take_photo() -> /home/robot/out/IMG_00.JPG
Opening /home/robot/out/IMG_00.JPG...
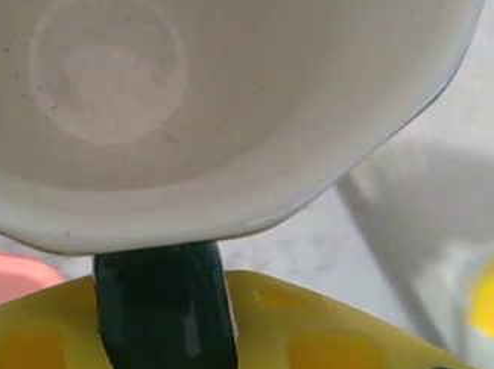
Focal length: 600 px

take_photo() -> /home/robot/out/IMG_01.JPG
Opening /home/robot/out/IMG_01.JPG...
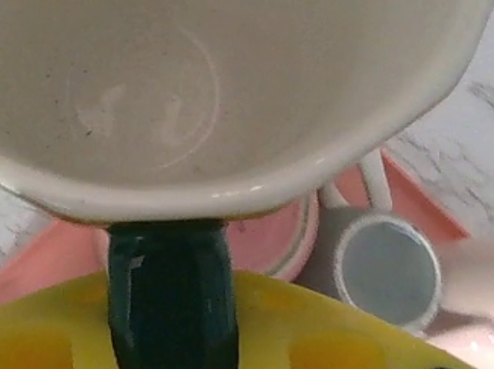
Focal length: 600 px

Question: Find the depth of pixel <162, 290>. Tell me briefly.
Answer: Looks like 2.7 inches.

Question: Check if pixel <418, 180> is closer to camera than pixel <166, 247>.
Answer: No

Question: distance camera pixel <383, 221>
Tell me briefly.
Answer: Maybe 11.0 inches.

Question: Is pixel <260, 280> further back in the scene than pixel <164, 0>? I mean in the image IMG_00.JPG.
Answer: No

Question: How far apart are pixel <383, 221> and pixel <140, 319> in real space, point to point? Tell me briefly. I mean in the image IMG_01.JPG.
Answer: 8.8 inches or so.

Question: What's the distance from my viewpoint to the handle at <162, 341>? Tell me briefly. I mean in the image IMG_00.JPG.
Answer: Close to 2.7 inches.

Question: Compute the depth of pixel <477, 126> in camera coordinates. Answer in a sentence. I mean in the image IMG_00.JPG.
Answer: It's about 27.1 inches away.

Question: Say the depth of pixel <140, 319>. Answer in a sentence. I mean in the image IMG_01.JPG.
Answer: It's 2.7 inches away.

